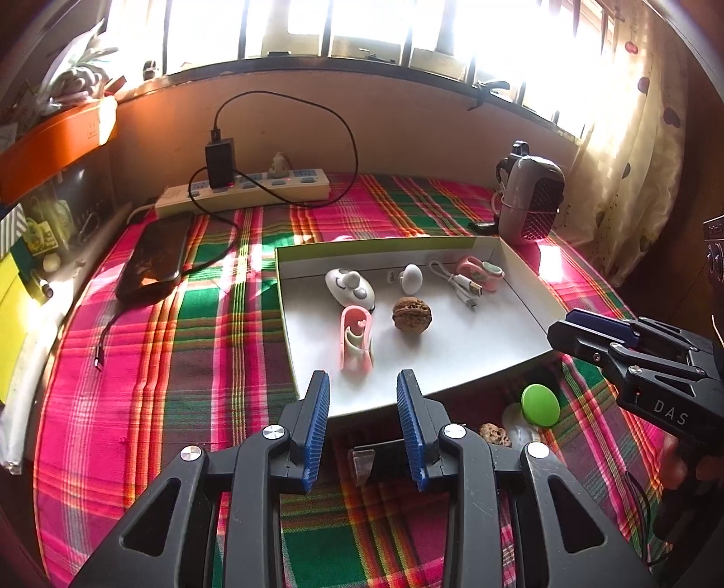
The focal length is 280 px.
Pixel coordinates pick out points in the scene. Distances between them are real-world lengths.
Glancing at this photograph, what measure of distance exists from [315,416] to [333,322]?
12.9 cm

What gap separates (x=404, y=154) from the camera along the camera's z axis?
470 millimetres

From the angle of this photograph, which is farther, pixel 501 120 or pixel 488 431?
pixel 501 120

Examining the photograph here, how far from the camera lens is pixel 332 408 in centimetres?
16.5

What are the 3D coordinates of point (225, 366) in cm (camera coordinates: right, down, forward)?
(-9.6, 4.1, 17.7)

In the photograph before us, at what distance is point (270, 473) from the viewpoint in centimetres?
6.4

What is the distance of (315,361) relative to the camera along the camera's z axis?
0.187 metres

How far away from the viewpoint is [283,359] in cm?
18.7

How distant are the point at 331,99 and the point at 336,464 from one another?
19.36 inches

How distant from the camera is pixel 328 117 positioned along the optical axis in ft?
1.279

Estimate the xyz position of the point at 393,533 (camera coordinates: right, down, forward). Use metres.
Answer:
(0.017, 0.123, 0.115)

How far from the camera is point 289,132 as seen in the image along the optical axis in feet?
1.288

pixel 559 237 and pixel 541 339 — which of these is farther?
pixel 559 237

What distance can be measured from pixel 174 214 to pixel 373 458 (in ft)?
1.243

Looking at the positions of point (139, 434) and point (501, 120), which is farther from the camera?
point (501, 120)

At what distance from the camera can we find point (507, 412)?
171 millimetres

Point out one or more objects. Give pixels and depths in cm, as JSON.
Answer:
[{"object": "white tray", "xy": [452, 357], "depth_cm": 20.5}]

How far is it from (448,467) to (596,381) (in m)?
0.249
